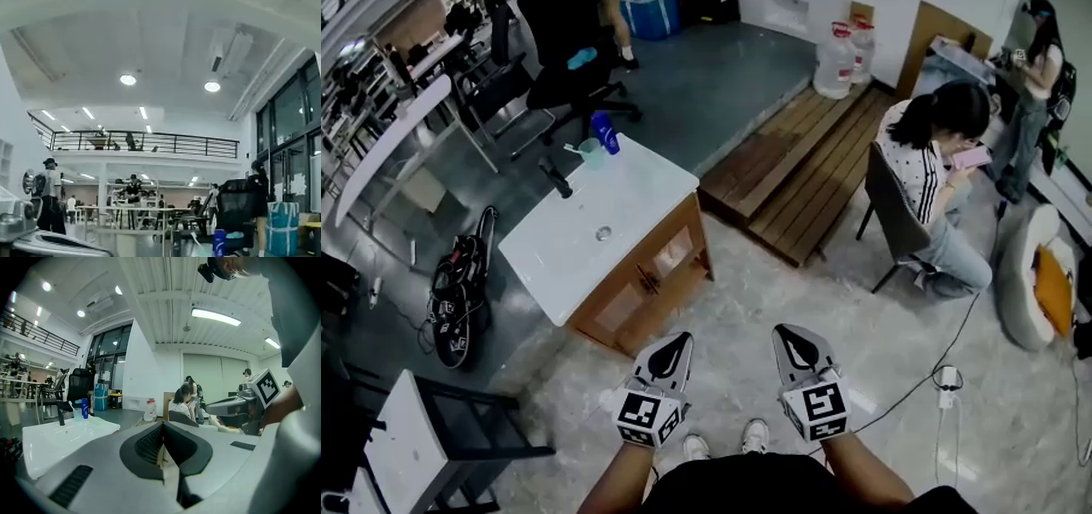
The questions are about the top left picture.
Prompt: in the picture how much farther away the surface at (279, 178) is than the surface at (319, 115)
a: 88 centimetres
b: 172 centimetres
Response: a

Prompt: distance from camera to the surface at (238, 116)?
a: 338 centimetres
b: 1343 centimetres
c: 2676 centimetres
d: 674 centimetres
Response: d

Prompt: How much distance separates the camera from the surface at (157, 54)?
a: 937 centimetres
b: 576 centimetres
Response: b

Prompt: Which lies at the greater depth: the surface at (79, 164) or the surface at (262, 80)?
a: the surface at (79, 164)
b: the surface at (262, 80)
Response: a

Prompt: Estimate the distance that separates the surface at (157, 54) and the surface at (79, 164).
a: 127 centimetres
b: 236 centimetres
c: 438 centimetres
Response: c

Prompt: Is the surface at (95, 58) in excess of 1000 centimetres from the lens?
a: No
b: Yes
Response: a

